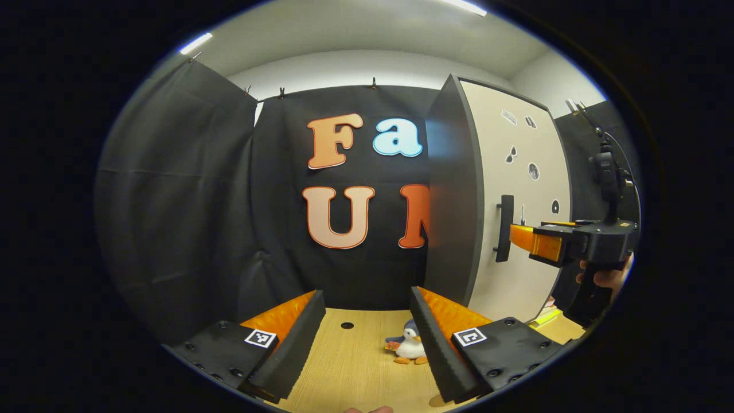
- When you look at this photo, can you tell me which of the two, the surface at [507, 184] or the surface at [358, 178], is positioned farther away from the camera that took it?
A) the surface at [358, 178]
B) the surface at [507, 184]
- A) the surface at [358, 178]
- What's the difference between how far the surface at [236, 302] is and how far the surface at [498, 273] is from the camera?
A) 129 millimetres
B) 278 millimetres
- B) 278 millimetres
- distance camera the surface at [287, 191]
A) 837 millimetres
B) 228 millimetres
C) 1604 millimetres
D) 437 millimetres
- A) 837 millimetres
- From the surface at [498, 273], how far is the surface at [507, 184]?
A) 480 millimetres
B) 103 millimetres
C) 222 millimetres
D) 48 millimetres
- C) 222 millimetres
- What's the depth of the surface at [432, 77] in this frame?
A) 844 millimetres
B) 1327 millimetres
C) 2087 millimetres
D) 3283 millimetres
- A) 844 millimetres
- How far back from the lens is the surface at [290, 219]?
A) 1180 millimetres
B) 836 millimetres
- B) 836 millimetres
- what's the real distance the surface at [287, 191] to the surface at [236, 302]
A) 1117 millimetres
B) 666 millimetres
C) 1872 millimetres
- B) 666 millimetres
